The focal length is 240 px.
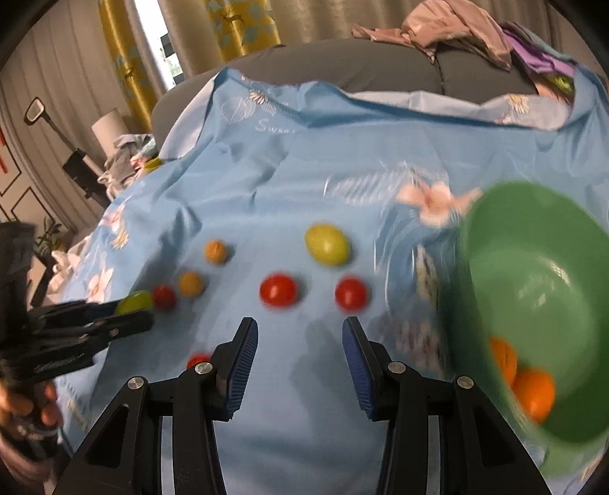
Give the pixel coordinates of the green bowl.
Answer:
[534, 236]

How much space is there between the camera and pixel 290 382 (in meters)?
0.153

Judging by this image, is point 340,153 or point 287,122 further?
point 287,122

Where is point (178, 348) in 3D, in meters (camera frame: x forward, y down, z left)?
(0.188, 0.094, 0.120)

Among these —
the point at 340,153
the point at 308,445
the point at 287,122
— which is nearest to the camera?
the point at 308,445

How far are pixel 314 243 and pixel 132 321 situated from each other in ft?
0.550

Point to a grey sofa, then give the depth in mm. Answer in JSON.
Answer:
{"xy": [380, 65], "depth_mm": 379}

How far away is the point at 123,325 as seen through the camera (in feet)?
0.438

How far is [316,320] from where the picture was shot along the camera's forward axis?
0.184 meters

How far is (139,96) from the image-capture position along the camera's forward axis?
0.760 m

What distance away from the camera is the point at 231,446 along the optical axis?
113 millimetres

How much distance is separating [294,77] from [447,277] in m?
0.482

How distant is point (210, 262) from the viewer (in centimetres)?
25.5

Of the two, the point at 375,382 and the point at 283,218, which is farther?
the point at 283,218

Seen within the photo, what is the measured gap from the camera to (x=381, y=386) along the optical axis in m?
0.068

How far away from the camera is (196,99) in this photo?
452 mm

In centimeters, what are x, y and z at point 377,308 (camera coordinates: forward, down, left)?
(18.0, 4.8, -5.8)

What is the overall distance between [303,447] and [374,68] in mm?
594

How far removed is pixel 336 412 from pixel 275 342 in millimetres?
74
